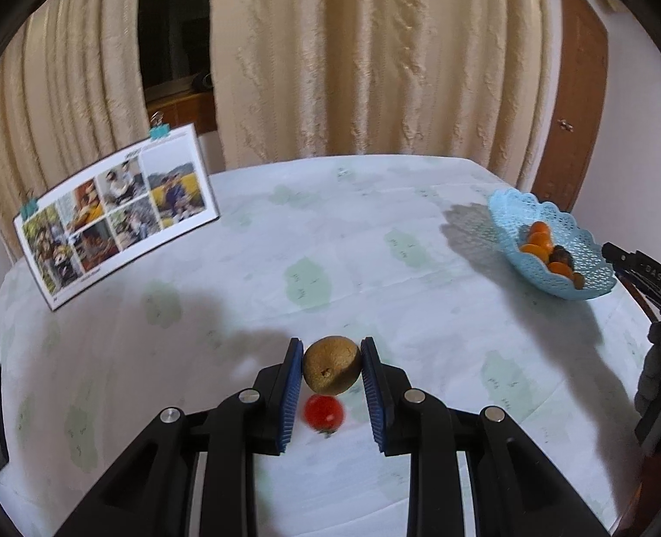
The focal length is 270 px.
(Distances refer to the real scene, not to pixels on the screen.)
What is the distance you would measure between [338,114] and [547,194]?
1.64 m

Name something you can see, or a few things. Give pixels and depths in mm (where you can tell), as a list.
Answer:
- kiwi (331,370): 104 mm
- cherry tomato (324,413): 146 mm
- blue basket (590,268)

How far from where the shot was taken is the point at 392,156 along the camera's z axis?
0.49 meters

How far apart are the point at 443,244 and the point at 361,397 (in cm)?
21.5

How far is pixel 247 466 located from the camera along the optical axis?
1.95 inches

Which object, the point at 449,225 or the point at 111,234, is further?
the point at 449,225

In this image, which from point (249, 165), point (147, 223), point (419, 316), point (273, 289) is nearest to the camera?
point (419, 316)

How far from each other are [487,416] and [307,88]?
61.5 cm

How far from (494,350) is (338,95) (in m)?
0.67

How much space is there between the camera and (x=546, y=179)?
122.5 cm

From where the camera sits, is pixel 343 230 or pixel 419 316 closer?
pixel 419 316

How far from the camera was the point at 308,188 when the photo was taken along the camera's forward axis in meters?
0.41

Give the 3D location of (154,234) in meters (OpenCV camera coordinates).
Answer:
(-0.230, -0.047, 0.292)

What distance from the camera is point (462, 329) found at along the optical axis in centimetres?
21.5

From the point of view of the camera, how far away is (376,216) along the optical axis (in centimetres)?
34.8

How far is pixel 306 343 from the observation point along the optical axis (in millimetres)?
207

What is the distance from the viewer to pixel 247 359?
194 millimetres

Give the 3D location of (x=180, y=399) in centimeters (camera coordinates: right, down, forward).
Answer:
(-11.5, 9.9, 16.2)
